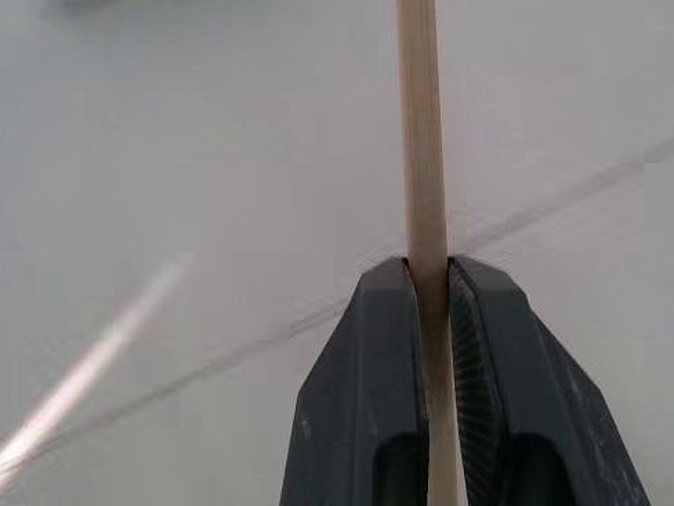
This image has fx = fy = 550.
How far is it from the spot at pixel [156, 317] over to the spot at pixel [423, 194]? Answer in inches. A rough figure will do.
around 6 in

Does the camera see the spot at pixel [590, 227] at a greater distance than the spot at pixel [304, 409]? True or false?
true

Okay, the spot at pixel [658, 191] versus the spot at pixel [76, 331]: which one's closer to the camera?
the spot at pixel [658, 191]

Report the depth value at the spot at pixel [156, 317]. Answer in inches. A rough figure will do.
around 9 in

Quick one: depth of the spot at pixel [423, 194]? Answer in inches. A rough figure will do.
around 4 in

What is the distance between the camera and the spot at pixel [435, 174]? Answer in inches. A rough figure will do.
around 4 in

